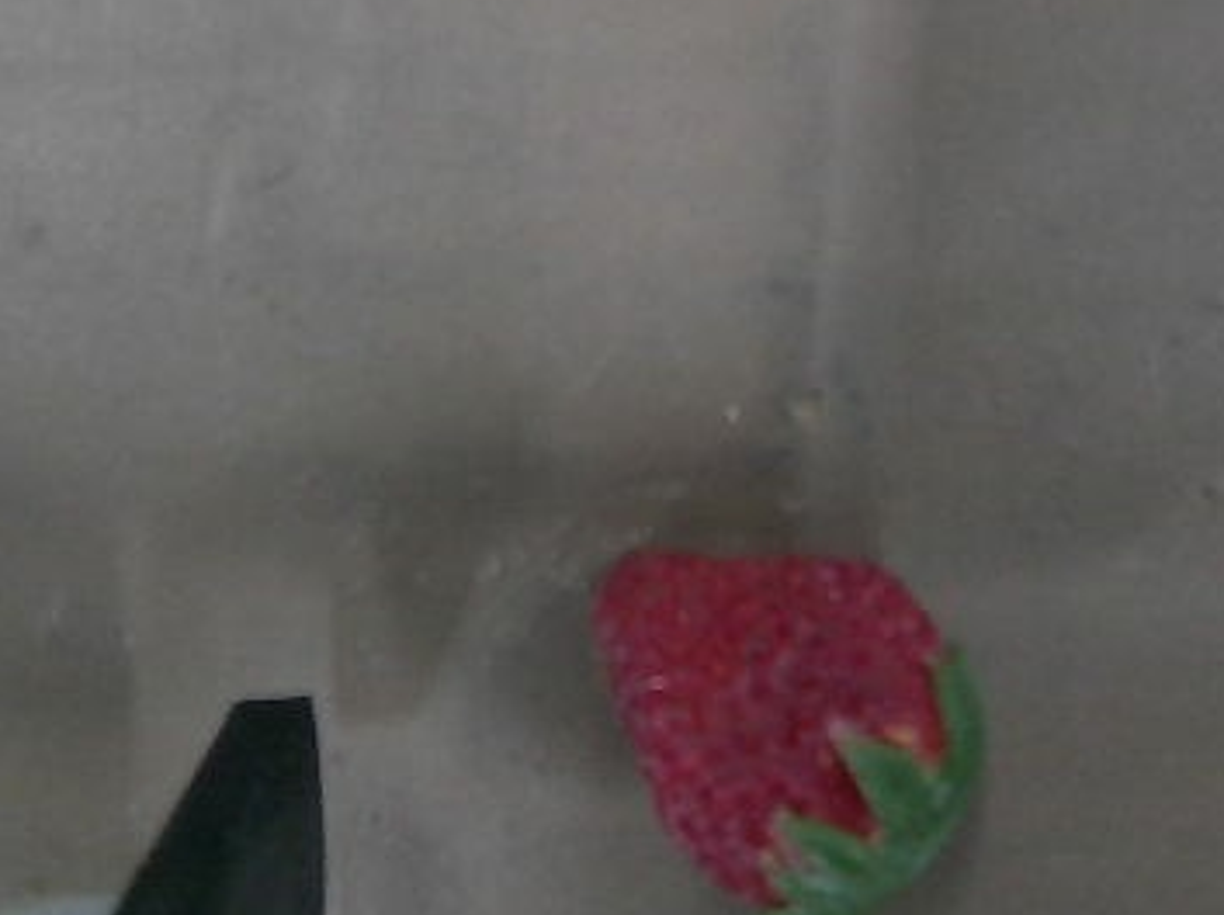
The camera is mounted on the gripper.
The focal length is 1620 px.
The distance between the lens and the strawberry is 5.6in.
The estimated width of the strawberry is 1.4in.
